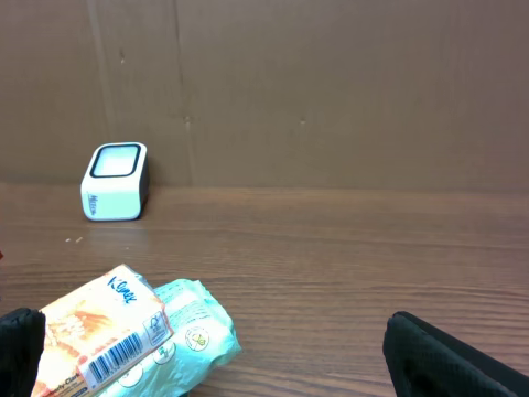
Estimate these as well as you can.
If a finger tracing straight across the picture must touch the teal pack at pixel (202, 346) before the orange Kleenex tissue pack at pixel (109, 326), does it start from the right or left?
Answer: right
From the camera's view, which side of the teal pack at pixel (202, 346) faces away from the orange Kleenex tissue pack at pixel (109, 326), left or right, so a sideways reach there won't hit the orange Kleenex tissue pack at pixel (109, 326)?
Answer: right
